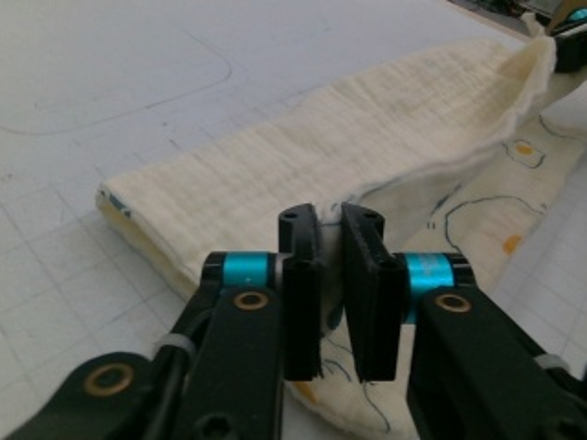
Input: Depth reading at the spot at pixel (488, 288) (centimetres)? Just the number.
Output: 17.5
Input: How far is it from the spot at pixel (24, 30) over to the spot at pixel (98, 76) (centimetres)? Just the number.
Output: 7.2
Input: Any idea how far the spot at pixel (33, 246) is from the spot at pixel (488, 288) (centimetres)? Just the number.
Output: 18.6
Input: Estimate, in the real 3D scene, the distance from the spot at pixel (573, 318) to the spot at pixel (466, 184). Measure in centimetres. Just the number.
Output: 8.5
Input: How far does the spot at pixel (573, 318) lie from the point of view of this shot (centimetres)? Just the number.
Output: 17.3
